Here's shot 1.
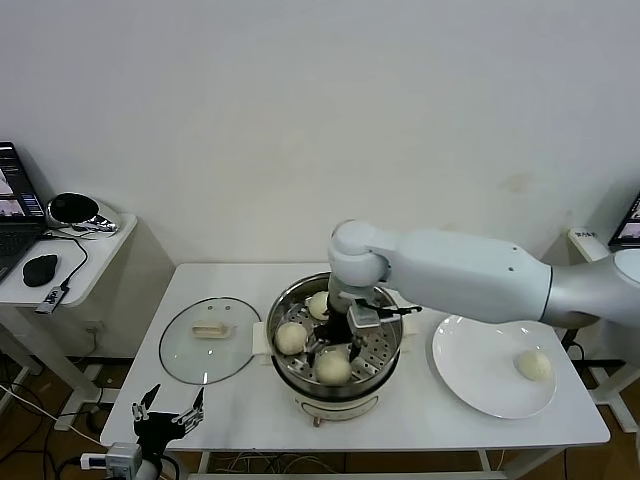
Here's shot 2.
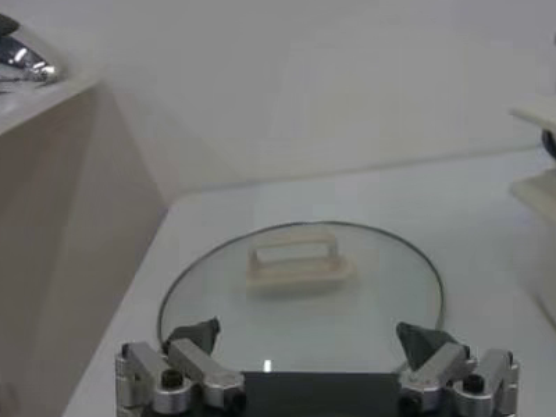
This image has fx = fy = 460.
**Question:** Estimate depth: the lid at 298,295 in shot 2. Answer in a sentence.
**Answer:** Looking through the camera, the lid at 298,295 in shot 2 is about 46.0 cm away.

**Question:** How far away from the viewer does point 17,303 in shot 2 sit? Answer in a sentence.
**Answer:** The z-distance from the camera to point 17,303 in shot 2 is 84.3 cm.

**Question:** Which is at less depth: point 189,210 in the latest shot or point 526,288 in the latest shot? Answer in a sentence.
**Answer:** Of point 189,210 in the latest shot and point 526,288 in the latest shot, the lower depth value goes to point 526,288 in the latest shot.

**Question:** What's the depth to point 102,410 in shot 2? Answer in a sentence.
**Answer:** Point 102,410 in shot 2 appears at a camera distance of 37.1 cm.

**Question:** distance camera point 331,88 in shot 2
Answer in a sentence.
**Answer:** Point 331,88 in shot 2 has a depth from the camera of 66.2 cm.

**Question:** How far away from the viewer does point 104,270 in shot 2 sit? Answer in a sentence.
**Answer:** The distance between the camera and point 104,270 in shot 2 comes out to 80.9 cm.

